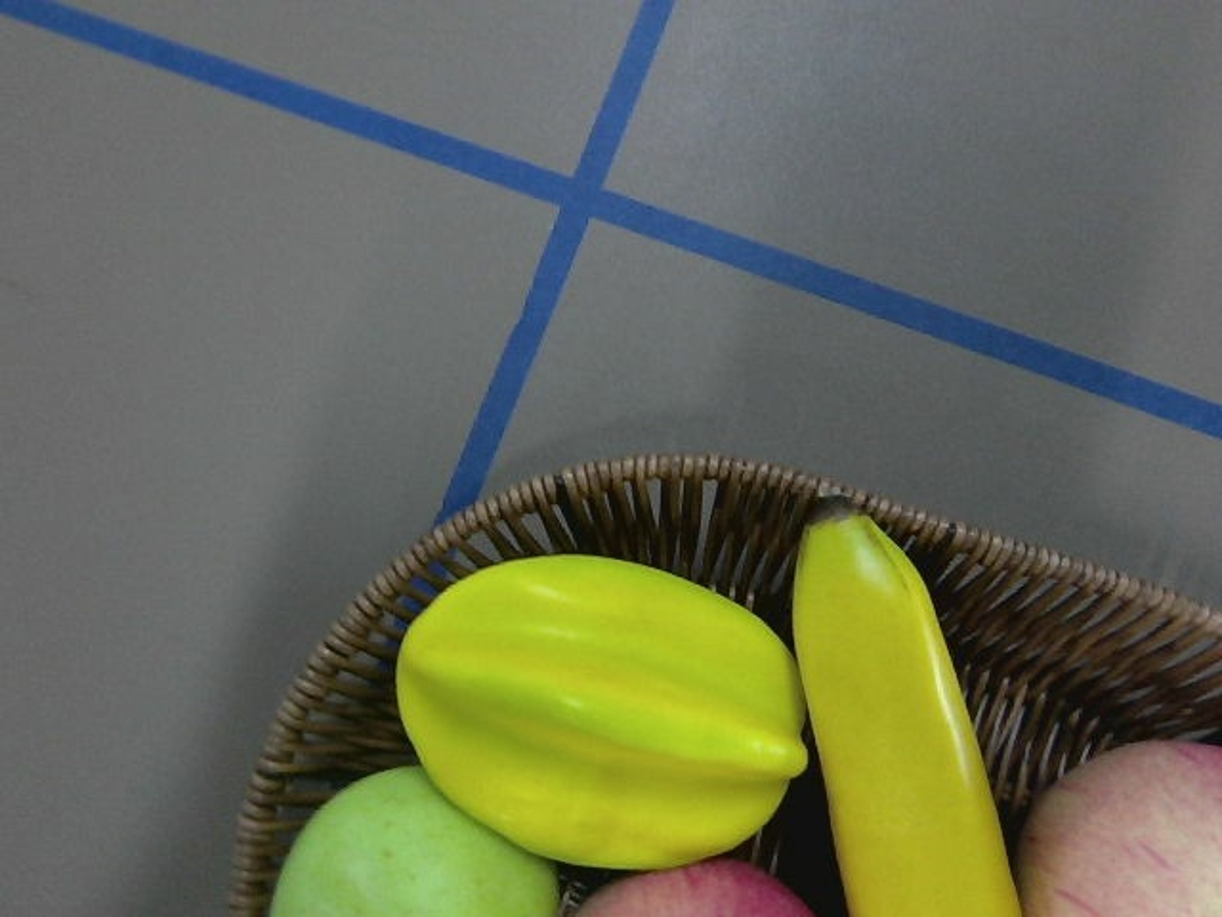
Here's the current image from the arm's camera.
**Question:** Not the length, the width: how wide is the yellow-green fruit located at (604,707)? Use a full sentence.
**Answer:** The yellow-green fruit located at (604,707) is roughly 10.1 cm across.

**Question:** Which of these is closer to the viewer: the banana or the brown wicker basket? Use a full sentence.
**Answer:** Between the banana and the brown wicker basket, the lens is nearest to the banana.

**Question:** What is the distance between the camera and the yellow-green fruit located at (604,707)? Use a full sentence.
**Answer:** The yellow-green fruit located at (604,707) appears at a camera distance of 20.0 cm.

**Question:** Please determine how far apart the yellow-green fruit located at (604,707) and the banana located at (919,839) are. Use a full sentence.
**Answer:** A string stretched from the yellow-green fruit located at (604,707) to the banana located at (919,839) would measure 8.0 cm.

